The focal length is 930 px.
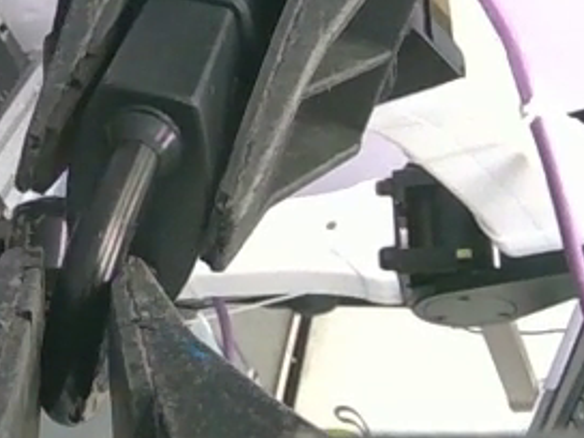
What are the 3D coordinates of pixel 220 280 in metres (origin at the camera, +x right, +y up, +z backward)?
(-0.047, -0.038, -0.585)

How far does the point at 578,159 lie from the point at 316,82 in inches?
12.50

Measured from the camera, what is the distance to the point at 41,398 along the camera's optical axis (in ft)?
0.419

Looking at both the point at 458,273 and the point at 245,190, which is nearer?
the point at 245,190

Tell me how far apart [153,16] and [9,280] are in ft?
0.204

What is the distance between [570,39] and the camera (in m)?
0.786

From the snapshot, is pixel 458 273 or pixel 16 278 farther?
pixel 458 273

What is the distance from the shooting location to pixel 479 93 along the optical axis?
16.05 inches

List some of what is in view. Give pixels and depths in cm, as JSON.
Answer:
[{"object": "key", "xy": [76, 348], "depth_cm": 12.8}]

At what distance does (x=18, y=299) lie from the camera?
4.40 inches

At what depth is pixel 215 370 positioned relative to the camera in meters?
0.094

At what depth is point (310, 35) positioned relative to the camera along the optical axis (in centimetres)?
16.9

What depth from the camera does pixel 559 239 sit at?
0.511 meters

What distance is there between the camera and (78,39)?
0.159m

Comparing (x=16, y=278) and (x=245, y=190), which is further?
(x=245, y=190)

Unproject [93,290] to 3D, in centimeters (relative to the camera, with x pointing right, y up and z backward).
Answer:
(-2.8, -1.0, -13.0)

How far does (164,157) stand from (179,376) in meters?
0.062

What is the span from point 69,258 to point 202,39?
47 mm
